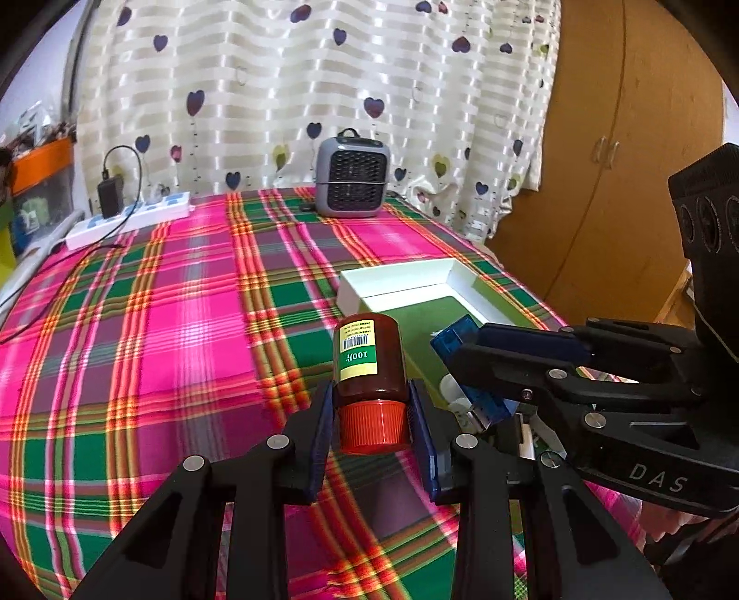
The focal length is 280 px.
The Euclidean distance from the surface at (347, 262) to the surface at (218, 320) measures 166 millimeters.
Out of the surface at (347, 262) and the surface at (400, 91), the one further from the camera is the surface at (400, 91).
The surface at (218, 320) sits 228 millimeters from the camera.
Looking through the camera, the surface at (287, 436) is about 82 millimeters away.
Of the pair the surface at (272, 191) and the surface at (342, 148), the one farther out is the surface at (272, 191).
